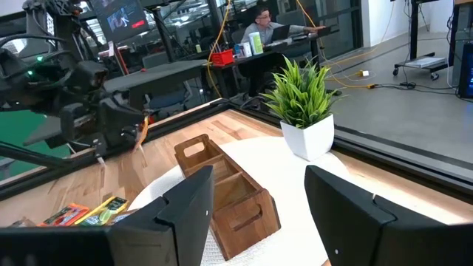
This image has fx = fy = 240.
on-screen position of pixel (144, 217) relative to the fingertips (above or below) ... below
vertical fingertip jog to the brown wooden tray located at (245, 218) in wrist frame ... 0.12 m down
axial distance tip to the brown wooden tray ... 0.12 m
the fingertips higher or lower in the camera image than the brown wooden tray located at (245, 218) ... higher
